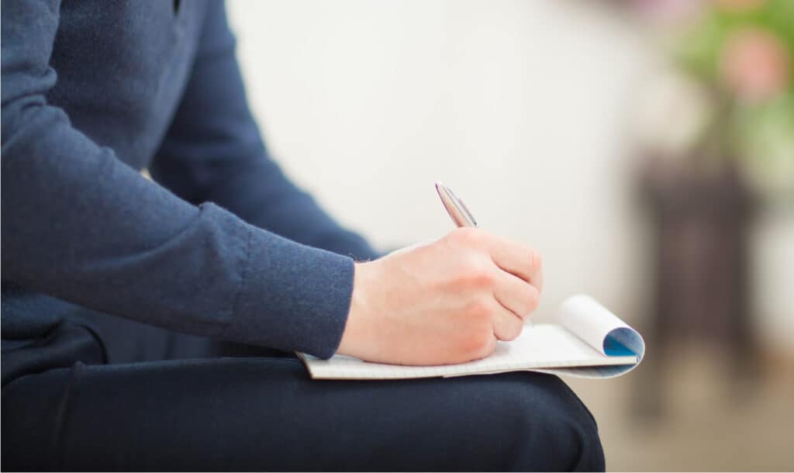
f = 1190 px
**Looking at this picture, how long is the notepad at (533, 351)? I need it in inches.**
approx. 7.5in

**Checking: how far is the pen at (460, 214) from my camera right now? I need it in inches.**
approx. 28.2in

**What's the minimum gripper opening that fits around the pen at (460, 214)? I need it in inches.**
approx. 0.5in

